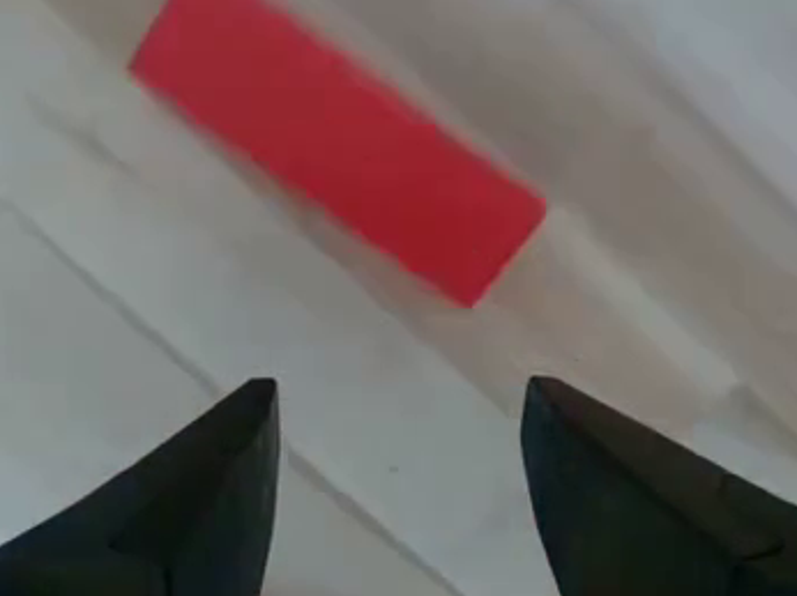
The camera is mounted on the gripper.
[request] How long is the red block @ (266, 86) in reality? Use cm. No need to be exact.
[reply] I'd say 9 cm.
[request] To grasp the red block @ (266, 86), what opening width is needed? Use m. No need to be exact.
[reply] roughly 0.03 m
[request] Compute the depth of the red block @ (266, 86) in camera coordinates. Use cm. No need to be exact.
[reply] Maybe 15 cm.
